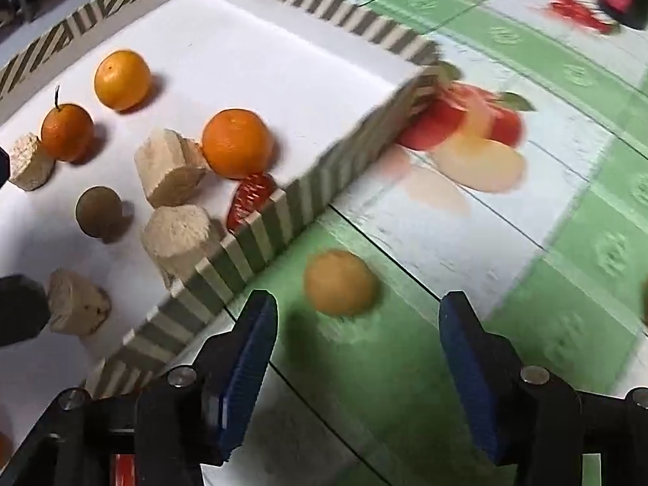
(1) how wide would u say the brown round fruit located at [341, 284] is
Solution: 25 millimetres or so.
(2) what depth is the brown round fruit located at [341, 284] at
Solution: It's 128 millimetres away.
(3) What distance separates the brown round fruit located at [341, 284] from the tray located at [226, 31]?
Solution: Best guess: 189 millimetres.
